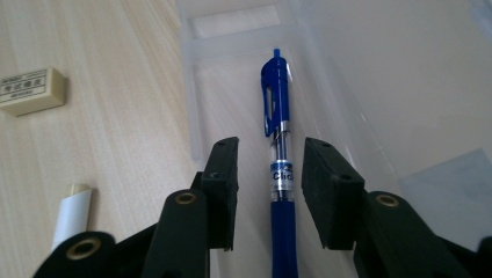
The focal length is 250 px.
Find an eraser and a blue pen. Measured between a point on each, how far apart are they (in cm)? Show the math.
Eraser: at (30, 89), depth ~ 15.1 cm
Blue pen: at (279, 99), depth ~ 14.3 cm
Gap in the image plane ~ 14.9 cm
Depth gap = 15.1 - 14.3 = 0.8 cm
Total distance = sqrt(gap in the image plane**2 + depth gap**2) = sqrt(14.9**2 + 0.8**2) = 14.9 cm
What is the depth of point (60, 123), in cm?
15.6
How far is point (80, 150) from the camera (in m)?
0.149
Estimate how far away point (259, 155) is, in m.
0.143
